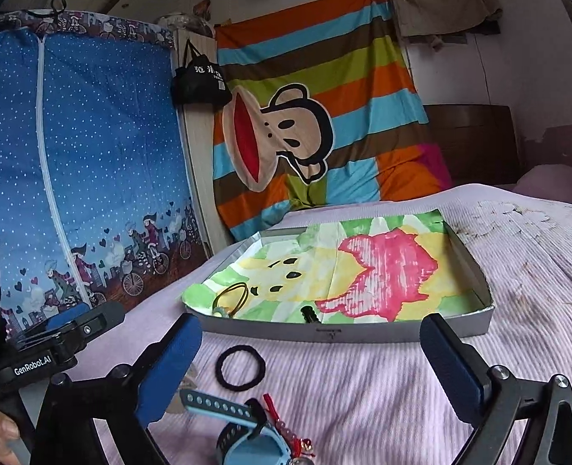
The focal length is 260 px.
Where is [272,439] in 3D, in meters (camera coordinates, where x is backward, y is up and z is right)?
(-0.154, -0.159, -0.015)

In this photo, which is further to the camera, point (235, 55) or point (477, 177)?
point (235, 55)

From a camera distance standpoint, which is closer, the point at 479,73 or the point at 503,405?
the point at 503,405

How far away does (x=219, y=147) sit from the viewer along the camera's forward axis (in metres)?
1.493

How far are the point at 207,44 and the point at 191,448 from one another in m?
1.940

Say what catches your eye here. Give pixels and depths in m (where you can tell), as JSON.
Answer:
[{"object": "blue watch", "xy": [249, 447], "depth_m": 0.148}, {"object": "black hair tie", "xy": [240, 368]}]

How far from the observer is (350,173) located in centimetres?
130.8

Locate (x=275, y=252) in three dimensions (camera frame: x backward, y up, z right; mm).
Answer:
(-467, -35, -19)

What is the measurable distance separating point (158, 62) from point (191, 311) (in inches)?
52.73

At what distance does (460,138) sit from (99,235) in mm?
1909

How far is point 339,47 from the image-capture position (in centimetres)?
136.3

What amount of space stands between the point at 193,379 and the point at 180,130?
133.8 centimetres

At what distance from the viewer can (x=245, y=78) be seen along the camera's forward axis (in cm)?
149.0

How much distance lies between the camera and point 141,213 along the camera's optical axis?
0.958 m

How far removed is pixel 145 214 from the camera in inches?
38.58

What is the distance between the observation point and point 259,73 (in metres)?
1.511

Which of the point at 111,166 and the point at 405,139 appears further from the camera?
the point at 405,139

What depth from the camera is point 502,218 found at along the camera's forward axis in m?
0.321
